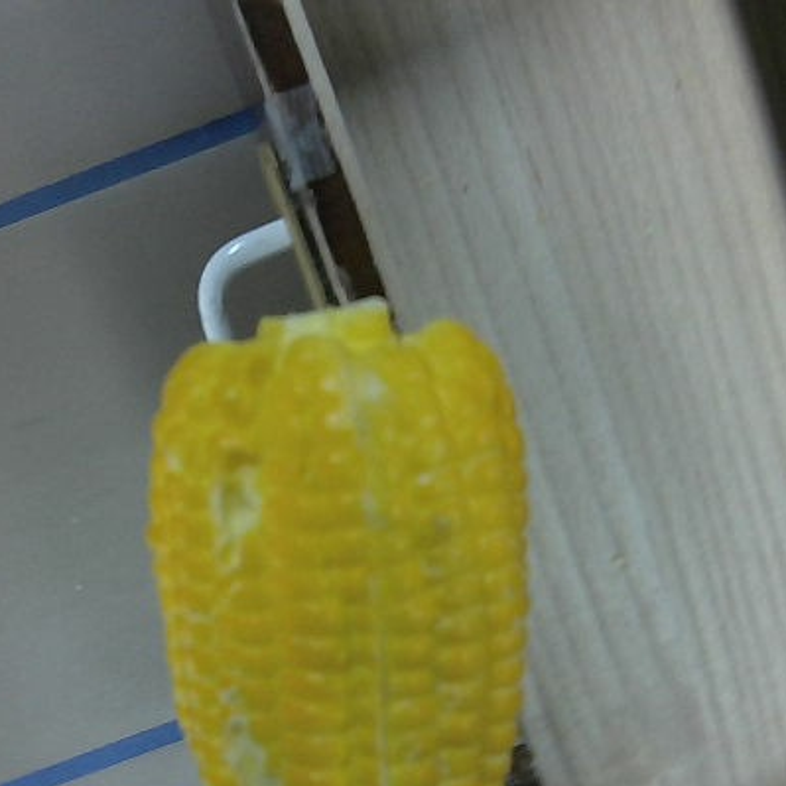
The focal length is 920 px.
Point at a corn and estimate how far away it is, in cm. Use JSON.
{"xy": [337, 497], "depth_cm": 10.5}
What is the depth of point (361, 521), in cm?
10.6
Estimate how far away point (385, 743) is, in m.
0.11
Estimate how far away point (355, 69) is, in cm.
27.9
